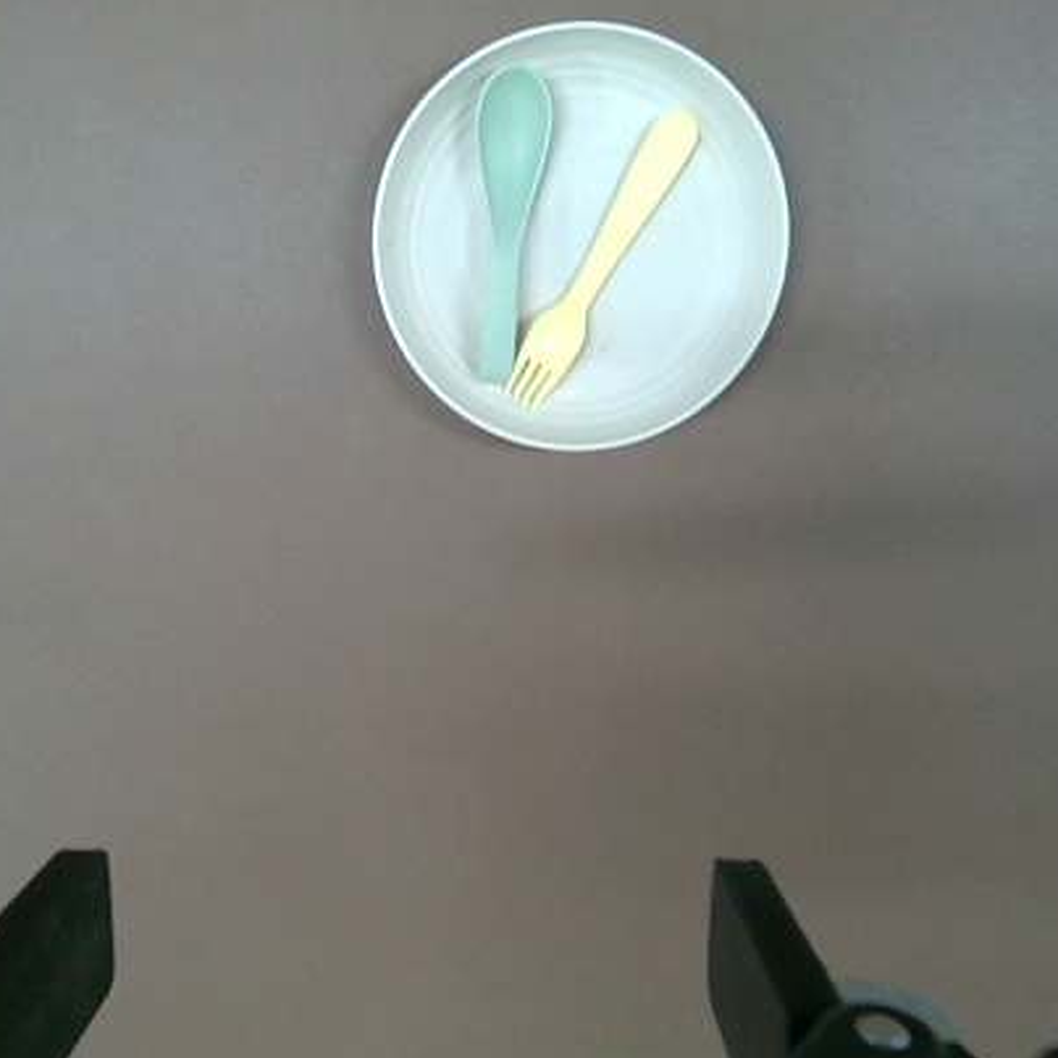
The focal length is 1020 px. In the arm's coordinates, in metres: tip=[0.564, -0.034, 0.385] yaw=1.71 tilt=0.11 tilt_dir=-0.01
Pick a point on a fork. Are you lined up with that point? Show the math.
Fork: at (555, 342)
Going straight down, the gripper lands at: (470, 506)
Gap right in the image ~ 0.044 m
Gap up in the image ~ 0.085 m
Image right, in the arm's axes = (cos(yaw), sin(yaw)) = (cos(1.71), sin(1.71)) = (-0.139, 0.990)
Image up, in the arm's axes = (-sin(yaw), cos(yaw)) = (-0.990, -0.139)
Move = gap right * image right + gap up * image up = 0.044 * (-0.139, 0.990) + 0.085 * (-0.990, -0.139) = (-0.090, 0.032) m
New position = tip + move = (0.564, -0.034) + (-0.090, 0.032) = (0.474, -0.002) m
Distance to move = sqrt((-0.090)**2 + 0.032**2) = 0.096 m
Lined up (within 0.02 m)? 0.096 >= 0.02, so no
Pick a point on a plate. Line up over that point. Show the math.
Plate: at (683, 311)
Going straight down, the gripper lands at: (470, 506)
Gap right in the image ~ 0.109 m
Gap up in the image ~ 0.100 m
Image right, in the arm's axes = (cos(yaw), sin(yaw)) = (cos(1.71), sin(1.71)) = (-0.139, 0.990)
Image up, in the arm's axes = (-sin(yaw), cos(yaw)) = (-0.990, -0.139)
Move = gap right * image right + gap up * image up = 0.109 * (-0.139, 0.990) + 0.100 * (-0.990, -0.139) = (-0.114, 0.094) m
New position = tip + move = (0.564, -0.034) + (-0.114, 0.094) = (0.450, 0.060) m
Distance to move = sqrt((-0.114)**2 + 0.094**2) = 0.148 m
Lined up to begin with (within 0.02 m)? 0.148 >= 0.02, so no
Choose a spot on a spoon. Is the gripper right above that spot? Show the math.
Spoon: at (513, 114)
Going straight down, the gripper lands at: (470, 506)
Gap right in the image ~ 0.024 m
Gap up in the image ~ 0.192 m
Image right, in the arm's axes = (cos(yaw), sin(yaw)) = (cos(1.71), sin(1.71)) = (-0.139, 0.990)
Image up, in the arm's axes = (-sin(yaw), cos(yaw)) = (-0.990, -0.139)
Move = gap right * image right + gap up * image up = 0.024 * (-0.139, 0.990) + 0.192 * (-0.990, -0.139) = (-0.193, -0.003) m
New position = tip + move = (0.564, -0.034) + (-0.193, -0.003) = (0.371, -0.037) m
Distance to move = sqrt((-0.193)**2 + (-0.003)**2) = 0.193 m
Lined up (within 0.02 m)? 0.193 >= 0.02, so no
